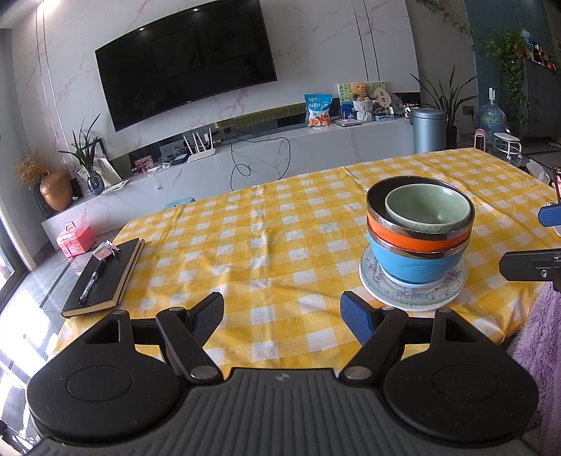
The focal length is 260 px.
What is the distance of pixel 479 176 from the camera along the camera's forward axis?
1.660ft

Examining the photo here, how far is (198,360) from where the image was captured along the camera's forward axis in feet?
0.217

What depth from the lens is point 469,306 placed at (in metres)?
0.242

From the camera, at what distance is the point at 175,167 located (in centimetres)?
157.7

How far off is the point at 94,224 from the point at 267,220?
183.4 centimetres

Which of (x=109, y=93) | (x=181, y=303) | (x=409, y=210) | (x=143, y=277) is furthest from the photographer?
(x=109, y=93)

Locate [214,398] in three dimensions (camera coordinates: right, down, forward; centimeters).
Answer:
(-1.5, 3.8, 5.0)

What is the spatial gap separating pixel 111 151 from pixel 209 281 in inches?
74.92

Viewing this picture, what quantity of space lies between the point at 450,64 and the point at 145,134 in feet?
8.563

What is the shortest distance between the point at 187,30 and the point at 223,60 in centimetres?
34.9

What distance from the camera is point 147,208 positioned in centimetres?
167.3

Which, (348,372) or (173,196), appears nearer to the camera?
(348,372)

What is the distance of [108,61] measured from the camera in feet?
3.999

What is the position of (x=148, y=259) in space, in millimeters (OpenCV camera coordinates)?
(-269, 51, 479)

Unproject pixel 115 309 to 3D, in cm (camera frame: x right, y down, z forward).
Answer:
(-27.6, 12.5, 36.0)

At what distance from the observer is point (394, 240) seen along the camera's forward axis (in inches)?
9.19

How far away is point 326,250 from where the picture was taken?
0.398 meters

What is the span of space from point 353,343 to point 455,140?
6.971ft

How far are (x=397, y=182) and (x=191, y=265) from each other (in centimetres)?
34.9

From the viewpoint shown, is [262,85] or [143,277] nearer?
[143,277]

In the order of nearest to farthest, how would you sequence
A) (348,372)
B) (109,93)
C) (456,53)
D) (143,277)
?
1. (348,372)
2. (143,277)
3. (109,93)
4. (456,53)

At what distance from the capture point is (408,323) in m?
0.088

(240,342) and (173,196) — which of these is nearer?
(240,342)
